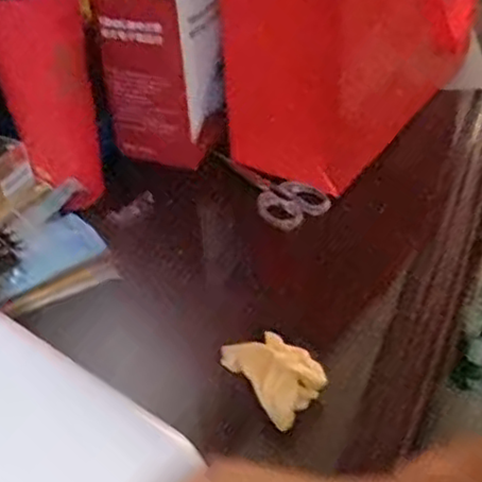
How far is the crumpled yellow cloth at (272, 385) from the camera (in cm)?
52.1
